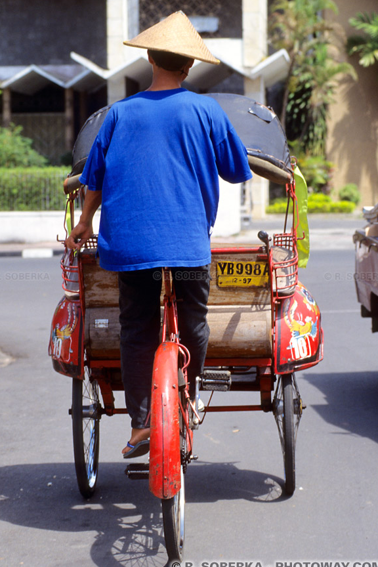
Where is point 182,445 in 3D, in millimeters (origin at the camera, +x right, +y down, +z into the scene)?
(-29, 687, 3491)

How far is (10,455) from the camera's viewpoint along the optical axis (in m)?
4.93

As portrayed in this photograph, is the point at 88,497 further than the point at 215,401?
No

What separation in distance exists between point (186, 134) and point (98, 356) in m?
1.24

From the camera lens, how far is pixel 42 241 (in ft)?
64.3

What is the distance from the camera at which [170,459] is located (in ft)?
10.5

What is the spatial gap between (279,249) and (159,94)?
1.37 meters

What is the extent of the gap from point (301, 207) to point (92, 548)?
211 cm

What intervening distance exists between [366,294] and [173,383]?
354cm

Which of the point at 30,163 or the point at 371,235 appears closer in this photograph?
the point at 371,235

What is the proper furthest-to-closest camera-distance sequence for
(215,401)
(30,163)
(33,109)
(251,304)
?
(33,109), (30,163), (215,401), (251,304)

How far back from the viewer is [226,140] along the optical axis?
11.3ft

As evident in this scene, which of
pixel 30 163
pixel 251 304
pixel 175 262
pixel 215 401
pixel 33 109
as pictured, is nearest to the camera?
pixel 175 262

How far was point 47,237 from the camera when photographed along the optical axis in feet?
64.0

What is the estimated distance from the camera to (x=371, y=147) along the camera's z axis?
29.3 m

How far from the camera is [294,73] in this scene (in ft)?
87.2

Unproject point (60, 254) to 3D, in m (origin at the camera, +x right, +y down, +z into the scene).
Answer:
(-2.72, -0.60, 17.27)

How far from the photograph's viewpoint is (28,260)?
16.4m

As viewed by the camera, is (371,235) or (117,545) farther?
(371,235)

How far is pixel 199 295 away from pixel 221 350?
534 mm

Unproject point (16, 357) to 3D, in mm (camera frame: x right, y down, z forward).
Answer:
(-1620, 700, 7716)

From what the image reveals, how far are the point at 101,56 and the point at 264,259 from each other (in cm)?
2743

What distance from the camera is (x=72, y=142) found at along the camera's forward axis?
2769cm
